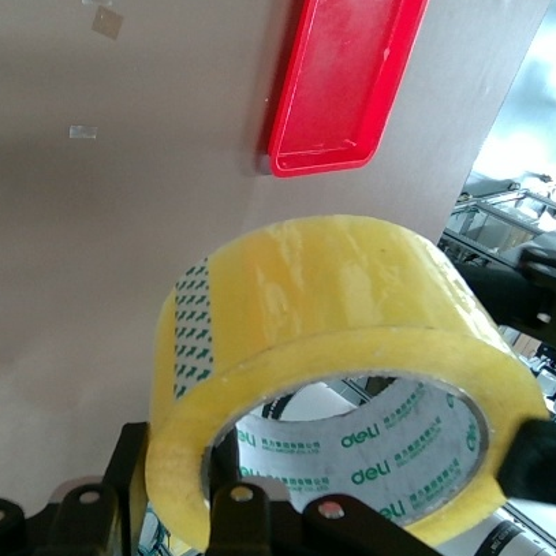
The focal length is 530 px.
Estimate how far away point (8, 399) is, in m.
0.682
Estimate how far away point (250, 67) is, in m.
0.674
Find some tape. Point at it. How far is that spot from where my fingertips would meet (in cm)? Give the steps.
Where the fingertips would meet: at (180, 453), depth ≈ 16.4 cm
Tape: at (308, 301), depth ≈ 12.5 cm
Forward = object depth - fingertip depth = 12.5 - 16.4 = -3.9 cm
Right of the fingertips ≈ 3.3 cm
Down from the fingertips ≈ -5.1 cm
Distance = √(forward² + right² + down²) = √((-3.9)² + 3.3² + (-5.1)²) = 7.2 cm
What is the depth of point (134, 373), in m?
0.829
